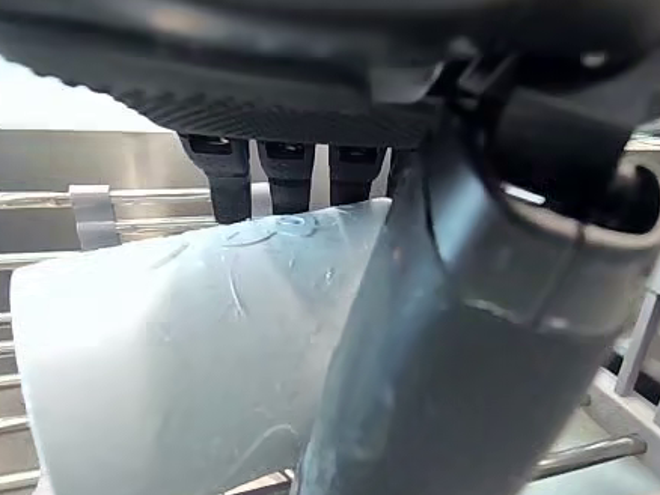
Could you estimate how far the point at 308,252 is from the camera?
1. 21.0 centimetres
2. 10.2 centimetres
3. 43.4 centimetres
2.
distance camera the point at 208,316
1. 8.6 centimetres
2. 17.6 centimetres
1.
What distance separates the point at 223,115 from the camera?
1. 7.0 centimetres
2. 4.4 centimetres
1.
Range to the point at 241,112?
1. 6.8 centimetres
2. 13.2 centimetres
1.
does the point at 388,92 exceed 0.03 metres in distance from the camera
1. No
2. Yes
2.
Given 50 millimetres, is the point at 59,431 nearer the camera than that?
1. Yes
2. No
2.
